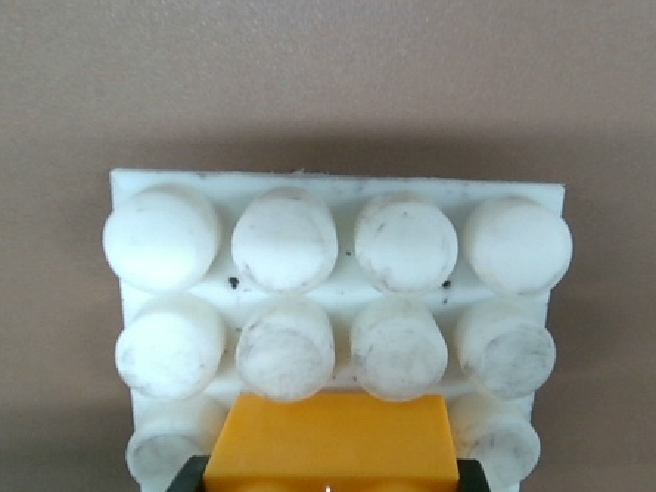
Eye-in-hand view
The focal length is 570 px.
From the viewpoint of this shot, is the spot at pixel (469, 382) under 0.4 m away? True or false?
True
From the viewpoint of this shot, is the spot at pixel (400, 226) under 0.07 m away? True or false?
False
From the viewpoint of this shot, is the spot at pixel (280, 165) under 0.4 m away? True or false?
True
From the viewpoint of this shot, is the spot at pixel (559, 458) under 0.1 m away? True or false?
False
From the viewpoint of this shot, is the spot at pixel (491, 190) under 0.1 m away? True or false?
False
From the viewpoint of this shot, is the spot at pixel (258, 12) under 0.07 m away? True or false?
False
